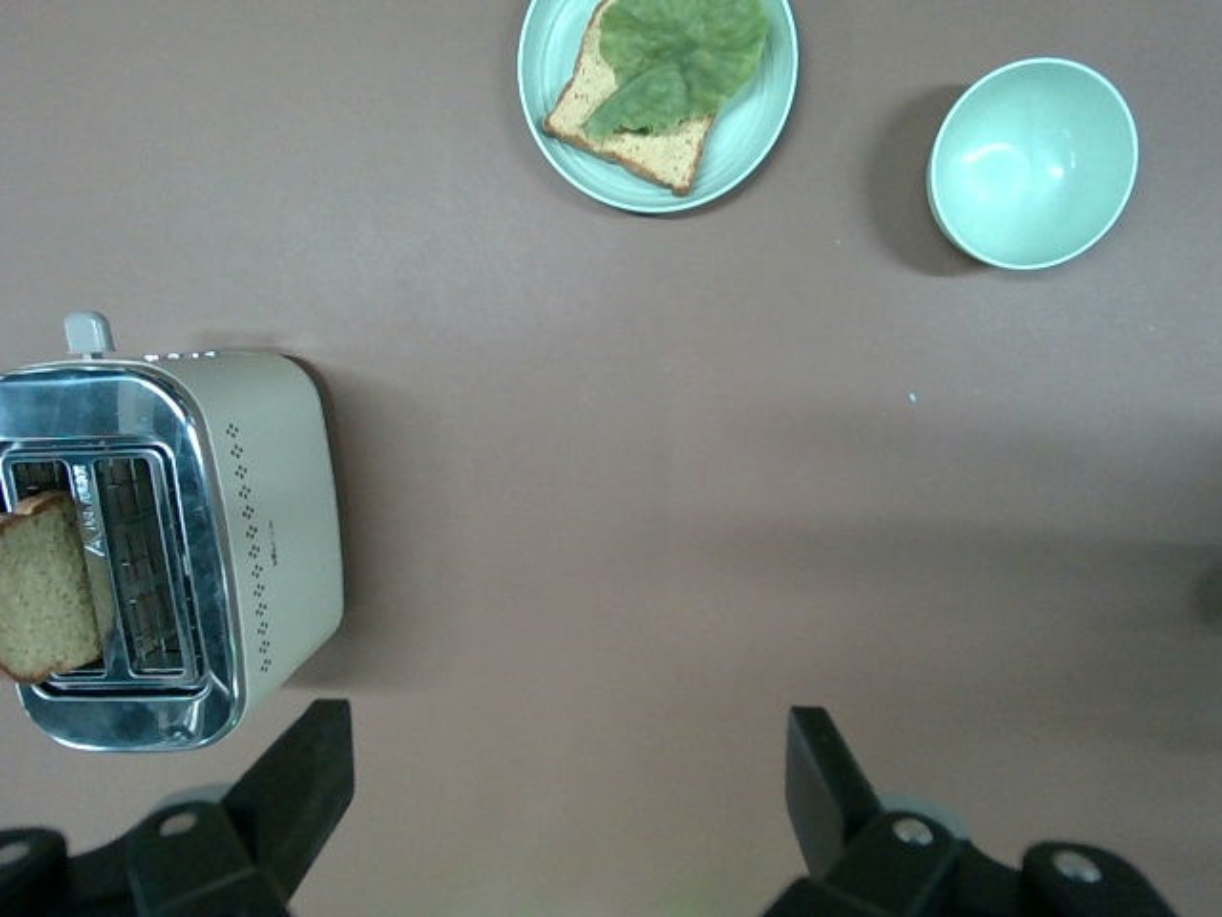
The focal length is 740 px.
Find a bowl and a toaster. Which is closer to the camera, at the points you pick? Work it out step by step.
Bowl: pixel (1033, 161), depth ≈ 53.0 cm
Toaster: pixel (193, 457), depth ≈ 44.1 cm
Comparison: 44.1 < 53.0
Closer: toaster
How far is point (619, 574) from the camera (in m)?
0.617
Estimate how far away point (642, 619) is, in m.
0.623
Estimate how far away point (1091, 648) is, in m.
0.606
